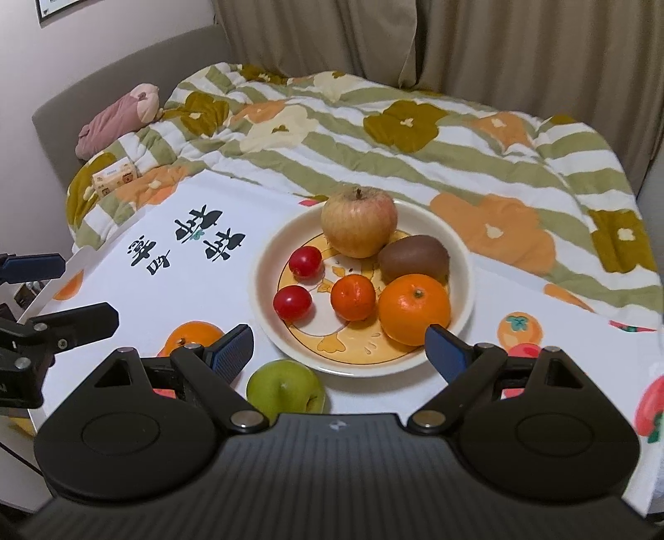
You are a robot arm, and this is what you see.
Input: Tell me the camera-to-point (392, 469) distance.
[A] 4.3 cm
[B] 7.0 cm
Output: A
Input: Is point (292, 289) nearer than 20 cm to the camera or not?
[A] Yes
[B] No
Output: B
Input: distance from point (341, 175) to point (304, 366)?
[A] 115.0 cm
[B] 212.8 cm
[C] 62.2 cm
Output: C
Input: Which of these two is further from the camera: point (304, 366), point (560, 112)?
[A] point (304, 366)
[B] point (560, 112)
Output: B
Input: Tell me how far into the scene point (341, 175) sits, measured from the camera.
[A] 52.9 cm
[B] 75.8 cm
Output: B
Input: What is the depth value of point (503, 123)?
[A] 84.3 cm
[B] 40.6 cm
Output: A
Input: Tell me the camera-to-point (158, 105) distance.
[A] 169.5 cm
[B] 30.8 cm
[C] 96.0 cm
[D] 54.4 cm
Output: C
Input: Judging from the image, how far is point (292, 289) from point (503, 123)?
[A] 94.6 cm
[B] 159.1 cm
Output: A
